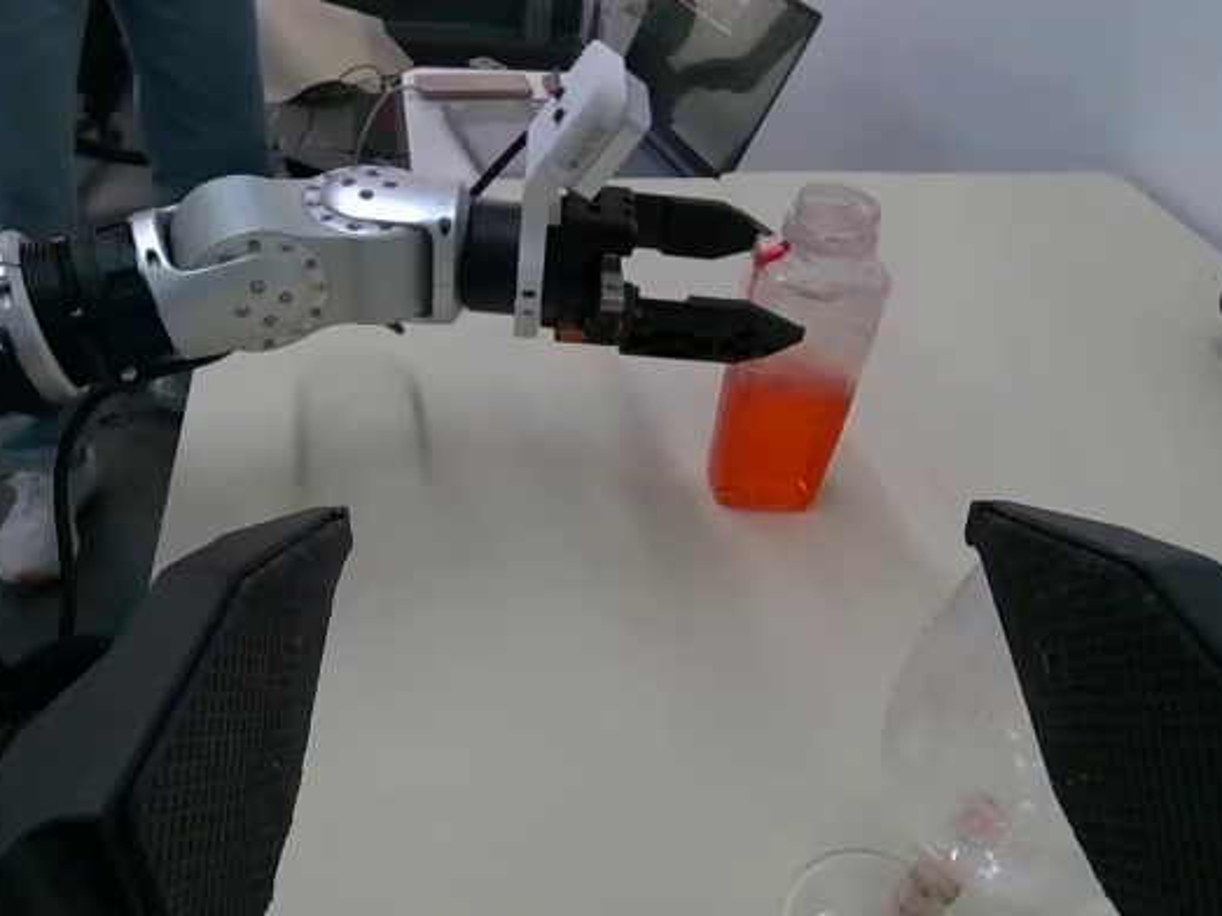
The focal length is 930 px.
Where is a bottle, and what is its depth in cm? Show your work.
Position in the image: (786, 403)
Edges: (761, 510), (843, 188)
Size in the image = √((843 − 761)² + (510 − 188)²) = 332 px
Real size ≈ 15.5 cm
Depth = focal length × real size / size in the image = 930 × 15.5 / 332 = 43.4 cm
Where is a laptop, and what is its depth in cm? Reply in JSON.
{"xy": [718, 45], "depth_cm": 104.8}
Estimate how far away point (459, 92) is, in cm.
115.7
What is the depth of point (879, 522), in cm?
45.1
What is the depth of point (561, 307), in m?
0.367
